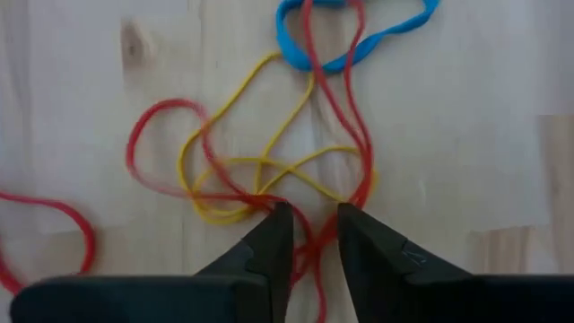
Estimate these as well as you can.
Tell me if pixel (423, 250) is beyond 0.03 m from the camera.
yes
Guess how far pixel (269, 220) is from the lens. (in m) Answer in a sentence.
The camera is separated from pixel (269, 220) by 0.089 m.
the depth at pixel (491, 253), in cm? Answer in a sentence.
Relative to the camera, pixel (491, 253) sits at a depth of 12.5 cm.
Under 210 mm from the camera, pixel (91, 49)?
yes
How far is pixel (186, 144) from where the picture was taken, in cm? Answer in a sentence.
Pixel (186, 144) is at a depth of 11.1 cm.
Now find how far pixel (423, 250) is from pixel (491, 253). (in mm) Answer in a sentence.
The straight-line distance between pixel (491, 253) and pixel (423, 250) is 81 mm.
